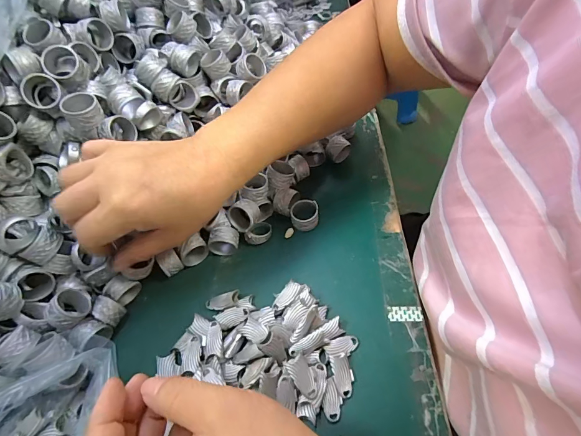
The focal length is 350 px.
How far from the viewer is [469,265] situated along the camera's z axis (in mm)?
225

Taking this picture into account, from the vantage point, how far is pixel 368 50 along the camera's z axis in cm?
27.6

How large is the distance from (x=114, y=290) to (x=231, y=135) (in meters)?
0.168

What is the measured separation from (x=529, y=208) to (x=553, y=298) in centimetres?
5.1

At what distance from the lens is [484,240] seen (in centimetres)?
21.8

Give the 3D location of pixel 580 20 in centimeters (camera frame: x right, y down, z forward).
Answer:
(13.6, -9.2, 15.7)

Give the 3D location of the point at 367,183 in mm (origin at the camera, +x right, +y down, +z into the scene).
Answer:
(84, -37, 374)

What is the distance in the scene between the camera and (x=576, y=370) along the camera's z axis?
164 mm

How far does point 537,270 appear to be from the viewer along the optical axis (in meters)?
0.194

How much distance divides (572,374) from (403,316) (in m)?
0.130

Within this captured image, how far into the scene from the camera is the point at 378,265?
12.50 inches

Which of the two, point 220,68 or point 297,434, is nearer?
point 297,434

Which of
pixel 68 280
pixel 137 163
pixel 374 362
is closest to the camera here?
pixel 137 163

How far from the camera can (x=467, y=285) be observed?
0.226m

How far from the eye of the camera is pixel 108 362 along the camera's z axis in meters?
0.246

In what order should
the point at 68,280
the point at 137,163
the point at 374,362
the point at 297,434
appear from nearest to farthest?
the point at 297,434 → the point at 137,163 → the point at 374,362 → the point at 68,280

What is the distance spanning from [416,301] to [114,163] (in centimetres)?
25.7

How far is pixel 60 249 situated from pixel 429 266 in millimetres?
301

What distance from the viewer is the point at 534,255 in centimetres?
19.6

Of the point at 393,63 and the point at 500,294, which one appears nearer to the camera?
the point at 500,294

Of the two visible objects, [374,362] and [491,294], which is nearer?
[491,294]

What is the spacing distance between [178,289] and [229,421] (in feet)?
0.587

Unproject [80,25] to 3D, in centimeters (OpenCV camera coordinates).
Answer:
(-18.9, -17.4, 32.2)
